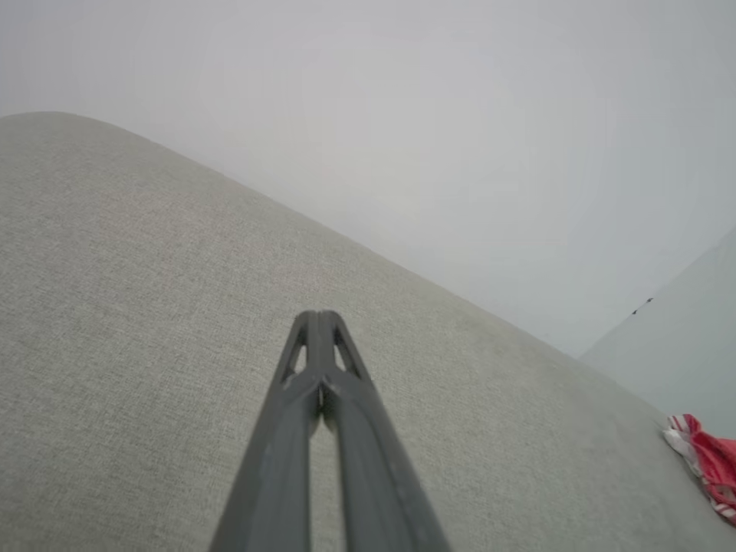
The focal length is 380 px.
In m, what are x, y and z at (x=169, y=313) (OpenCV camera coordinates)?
(-0.127, 0.024, 0.228)

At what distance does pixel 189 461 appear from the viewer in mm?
178

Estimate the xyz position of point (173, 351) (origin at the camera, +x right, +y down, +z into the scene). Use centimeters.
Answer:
(-11.4, 4.5, 21.1)

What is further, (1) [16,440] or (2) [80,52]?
(2) [80,52]

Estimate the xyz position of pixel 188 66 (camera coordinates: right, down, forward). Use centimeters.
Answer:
(-25.8, -30.6, 50.5)

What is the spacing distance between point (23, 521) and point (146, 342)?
9.7 cm

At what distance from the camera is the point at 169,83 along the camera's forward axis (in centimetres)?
51.5

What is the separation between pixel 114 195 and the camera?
29.3 cm

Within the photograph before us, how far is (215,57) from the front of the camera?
0.502 metres

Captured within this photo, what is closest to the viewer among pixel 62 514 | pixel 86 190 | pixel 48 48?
pixel 62 514

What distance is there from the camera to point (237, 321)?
0.823ft

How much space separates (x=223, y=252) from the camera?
30.0 cm

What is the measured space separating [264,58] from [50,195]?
367 millimetres

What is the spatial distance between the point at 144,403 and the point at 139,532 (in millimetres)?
58

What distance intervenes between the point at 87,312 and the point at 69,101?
1.704 feet

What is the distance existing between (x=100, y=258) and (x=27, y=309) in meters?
0.058

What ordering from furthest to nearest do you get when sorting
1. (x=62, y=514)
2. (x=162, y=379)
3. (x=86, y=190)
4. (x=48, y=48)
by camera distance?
(x=48, y=48)
(x=86, y=190)
(x=162, y=379)
(x=62, y=514)

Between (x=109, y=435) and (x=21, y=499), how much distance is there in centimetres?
4.0

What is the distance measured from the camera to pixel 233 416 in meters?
0.204

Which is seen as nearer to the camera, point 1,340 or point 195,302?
point 1,340

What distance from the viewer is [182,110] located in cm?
53.9

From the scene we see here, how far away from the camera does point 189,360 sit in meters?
0.212
